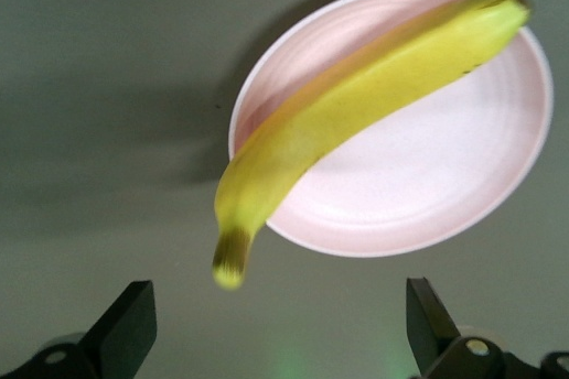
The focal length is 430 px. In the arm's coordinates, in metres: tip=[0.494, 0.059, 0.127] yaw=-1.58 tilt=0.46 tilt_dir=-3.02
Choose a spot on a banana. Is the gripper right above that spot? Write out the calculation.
Banana: at (444, 42)
Going straight down, the gripper lands at: (277, 179)
Error right in the picture ~ 0.080 m
Error up in the picture ~ 0.067 m
Picture right, in the arm's axes = (cos(yaw), sin(yaw)) = (cos(-1.58), sin(-1.58)) = (-0.009, -1.000)
Picture up, in the arm's axes = (-sin(yaw), cos(yaw)) = (1.000, -0.009)
Move = error right * picture right + error up * picture up = 0.080 * (-0.009, -1.000) + 0.067 * (1.000, -0.009) = (0.066, -0.081) m
New position = tip + move = (0.494, 0.059) + (0.066, -0.081) = (0.560, -0.022) m
Distance to move = sqrt(0.066**2 + (-0.081)**2) = 0.104 m
Lined up (within 0.02 m)? 0.104 >= 0.02, so no
